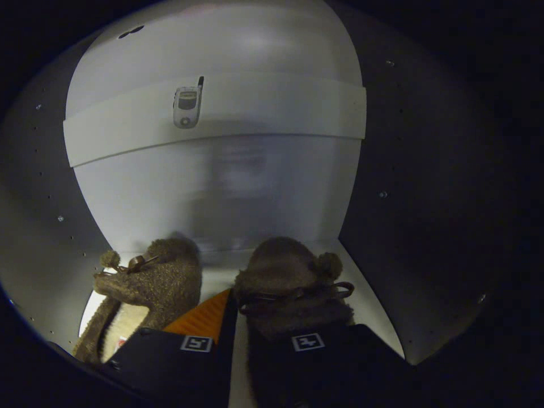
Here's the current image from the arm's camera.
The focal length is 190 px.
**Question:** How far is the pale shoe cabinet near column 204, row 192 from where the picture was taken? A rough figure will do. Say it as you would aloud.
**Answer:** One hundred seventy-nine millimetres.

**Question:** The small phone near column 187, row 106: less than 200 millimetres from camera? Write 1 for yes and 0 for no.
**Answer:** 1

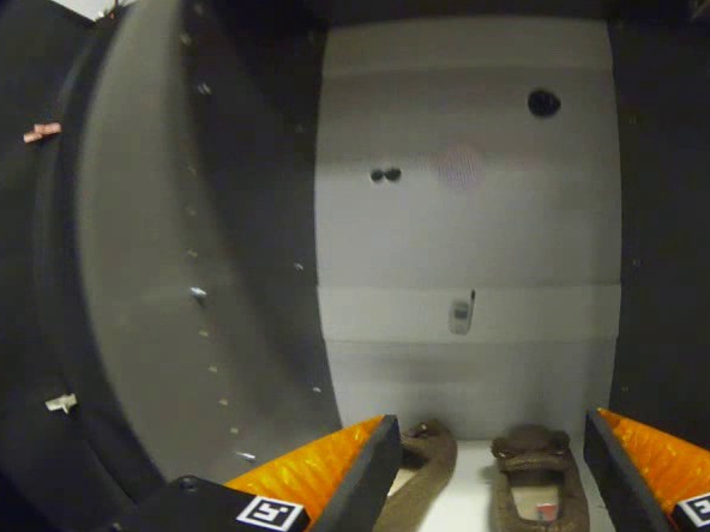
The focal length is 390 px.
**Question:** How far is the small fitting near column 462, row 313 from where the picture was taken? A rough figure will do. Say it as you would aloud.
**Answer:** Four hundred fifteen millimetres.

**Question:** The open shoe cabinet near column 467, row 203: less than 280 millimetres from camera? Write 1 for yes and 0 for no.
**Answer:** 0

